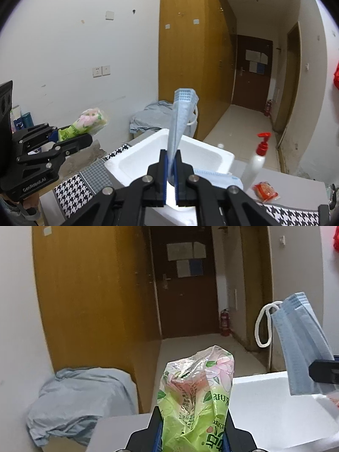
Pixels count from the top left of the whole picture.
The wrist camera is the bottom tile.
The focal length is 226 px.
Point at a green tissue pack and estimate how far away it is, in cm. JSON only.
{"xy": [194, 421], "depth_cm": 9.5}
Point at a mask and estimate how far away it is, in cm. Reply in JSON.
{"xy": [302, 345], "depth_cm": 17.6}
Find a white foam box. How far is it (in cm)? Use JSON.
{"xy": [306, 421], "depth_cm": 26.2}
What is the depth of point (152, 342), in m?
2.610
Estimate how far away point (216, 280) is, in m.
3.709
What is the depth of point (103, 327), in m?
1.315
